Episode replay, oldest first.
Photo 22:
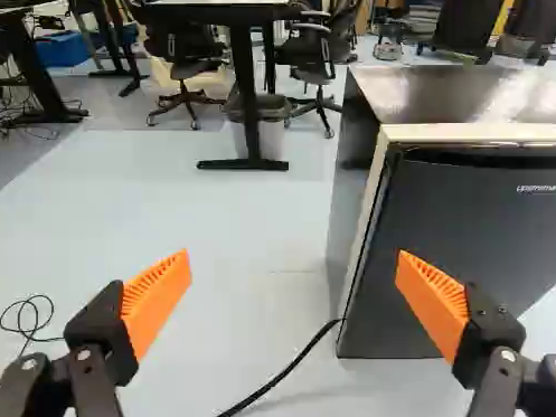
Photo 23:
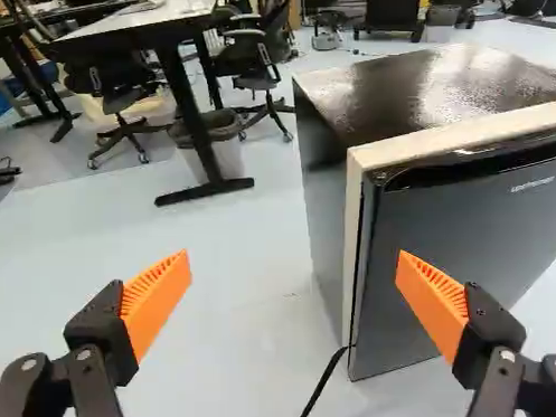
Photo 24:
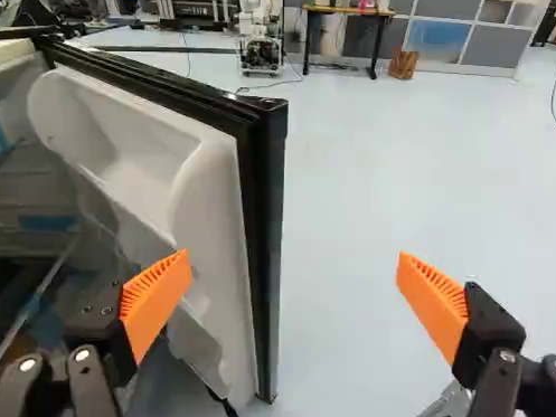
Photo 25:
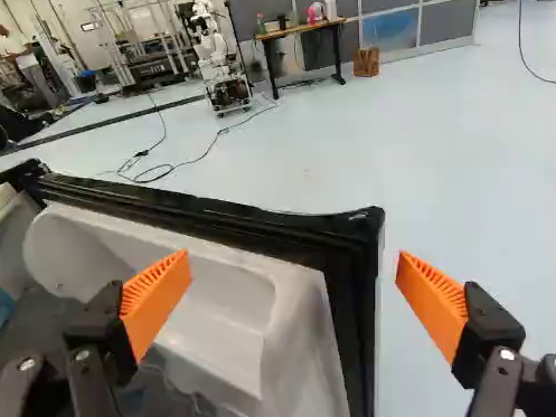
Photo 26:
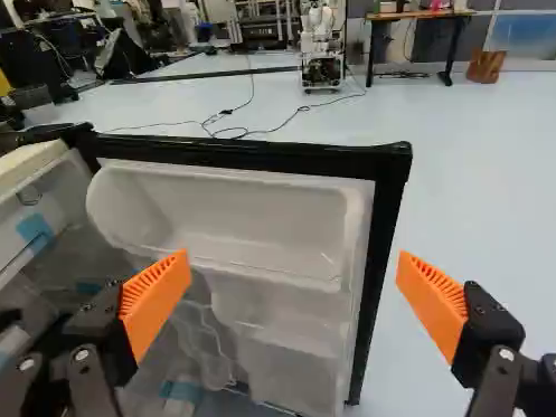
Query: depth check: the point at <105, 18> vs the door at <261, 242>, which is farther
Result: the point at <105, 18>
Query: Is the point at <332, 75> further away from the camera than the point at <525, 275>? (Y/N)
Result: Y
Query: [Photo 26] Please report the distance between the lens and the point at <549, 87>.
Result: 253.1 centimetres
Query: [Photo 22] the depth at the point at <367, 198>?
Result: 49.6 centimetres
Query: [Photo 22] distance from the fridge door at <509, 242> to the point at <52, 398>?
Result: 63.4 centimetres
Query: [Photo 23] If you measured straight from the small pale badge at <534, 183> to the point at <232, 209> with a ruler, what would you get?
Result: 126.6 centimetres
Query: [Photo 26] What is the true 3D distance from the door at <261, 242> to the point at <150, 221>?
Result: 19.7 centimetres
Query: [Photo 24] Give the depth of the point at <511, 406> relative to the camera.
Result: 8.3 centimetres
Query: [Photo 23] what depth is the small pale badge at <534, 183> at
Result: 34.2 centimetres
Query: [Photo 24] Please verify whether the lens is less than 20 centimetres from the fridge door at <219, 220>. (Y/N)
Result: N
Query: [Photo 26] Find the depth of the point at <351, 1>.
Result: 288.3 centimetres
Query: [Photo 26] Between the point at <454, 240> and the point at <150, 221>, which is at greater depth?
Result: the point at <454, 240>
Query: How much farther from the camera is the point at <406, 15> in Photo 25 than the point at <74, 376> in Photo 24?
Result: 326.6 centimetres
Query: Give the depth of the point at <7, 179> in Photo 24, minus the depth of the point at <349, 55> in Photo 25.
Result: -302.9 centimetres
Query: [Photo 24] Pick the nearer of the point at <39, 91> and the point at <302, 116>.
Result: the point at <39, 91>
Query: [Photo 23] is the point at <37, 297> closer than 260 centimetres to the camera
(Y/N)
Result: Y
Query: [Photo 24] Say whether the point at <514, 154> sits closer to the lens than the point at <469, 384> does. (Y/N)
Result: N
